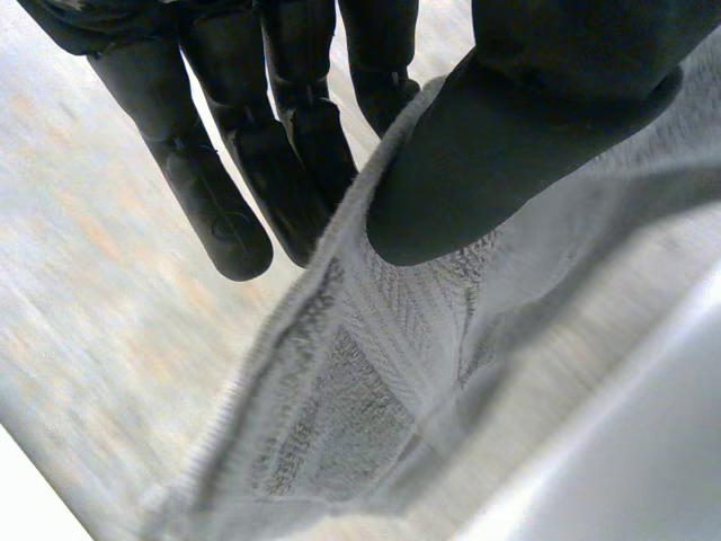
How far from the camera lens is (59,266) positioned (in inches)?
25.05

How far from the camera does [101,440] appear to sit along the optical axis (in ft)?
1.965

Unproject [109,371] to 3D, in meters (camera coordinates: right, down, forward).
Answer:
(-0.352, 0.136, 0.613)

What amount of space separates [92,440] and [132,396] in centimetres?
7.8

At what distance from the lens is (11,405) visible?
609 millimetres

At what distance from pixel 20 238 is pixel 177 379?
0.317 metres

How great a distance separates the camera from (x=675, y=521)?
0.371 m

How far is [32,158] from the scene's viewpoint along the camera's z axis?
2.173ft

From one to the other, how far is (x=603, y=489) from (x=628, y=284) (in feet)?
0.858

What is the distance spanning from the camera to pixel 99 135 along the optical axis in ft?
2.183

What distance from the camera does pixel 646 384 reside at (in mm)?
557

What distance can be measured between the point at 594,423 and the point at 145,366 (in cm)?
59.8

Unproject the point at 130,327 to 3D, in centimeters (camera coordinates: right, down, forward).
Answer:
(-32.7, 7.5, 62.2)

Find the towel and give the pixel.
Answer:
(372,383)

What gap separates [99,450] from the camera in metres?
0.596
